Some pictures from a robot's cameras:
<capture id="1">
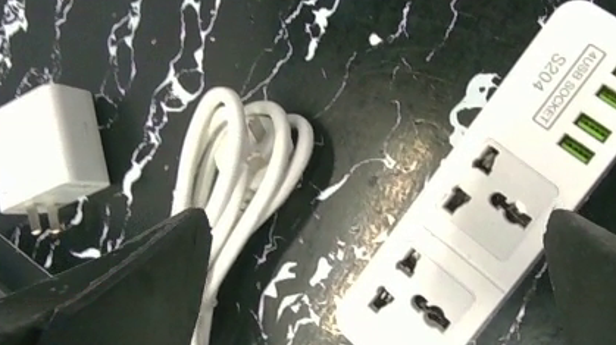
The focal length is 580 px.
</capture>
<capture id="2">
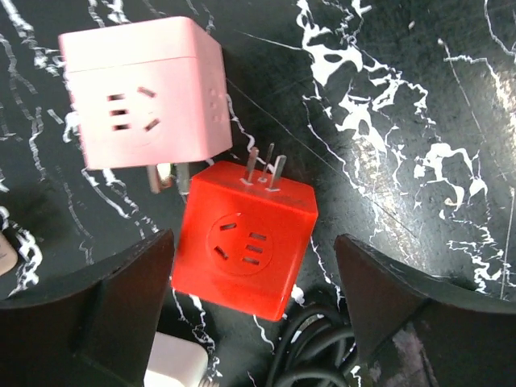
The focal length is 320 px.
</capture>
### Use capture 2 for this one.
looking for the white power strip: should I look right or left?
left

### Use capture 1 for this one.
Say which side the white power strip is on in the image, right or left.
right

